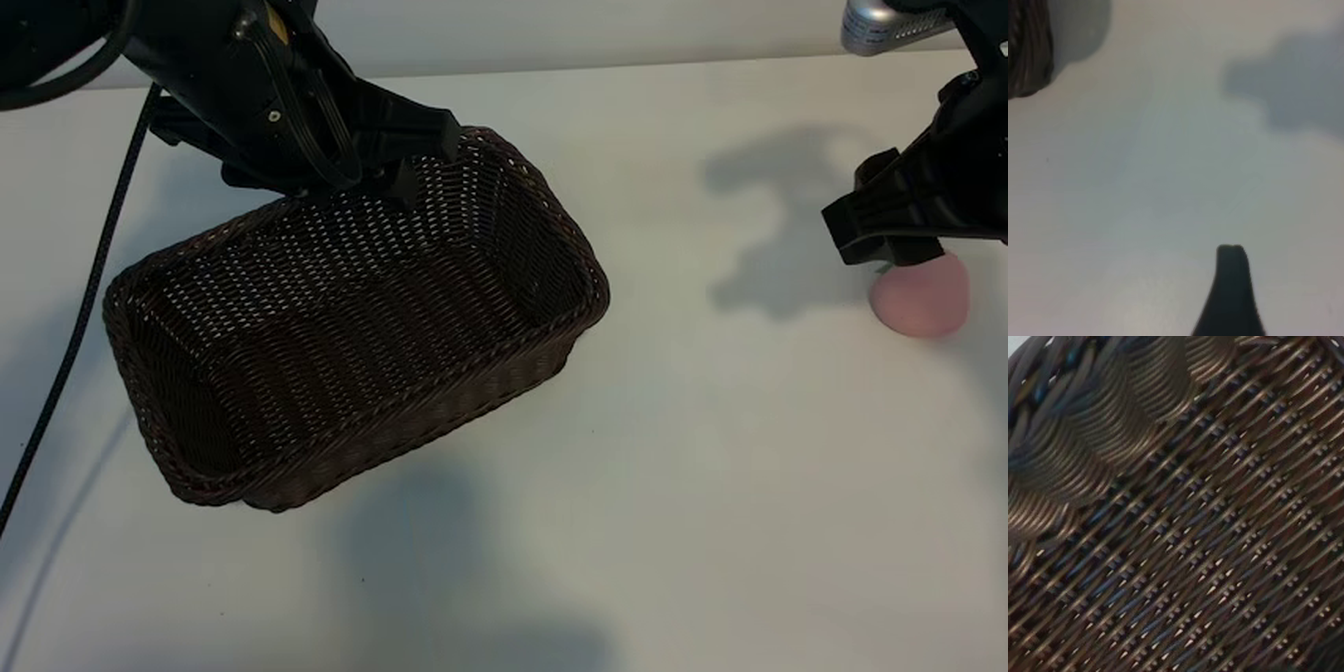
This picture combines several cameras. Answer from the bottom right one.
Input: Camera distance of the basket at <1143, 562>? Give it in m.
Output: 0.278 meters
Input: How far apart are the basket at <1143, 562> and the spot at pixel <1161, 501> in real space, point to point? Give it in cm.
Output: 2.7 centimeters
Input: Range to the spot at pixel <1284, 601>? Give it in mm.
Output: 289 millimeters
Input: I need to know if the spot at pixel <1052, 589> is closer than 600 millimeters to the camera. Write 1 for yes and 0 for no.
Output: 1
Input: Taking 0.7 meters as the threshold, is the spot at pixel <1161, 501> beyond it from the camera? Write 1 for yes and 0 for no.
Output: 0
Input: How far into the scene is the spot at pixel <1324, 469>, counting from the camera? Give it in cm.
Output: 28.4 centimeters
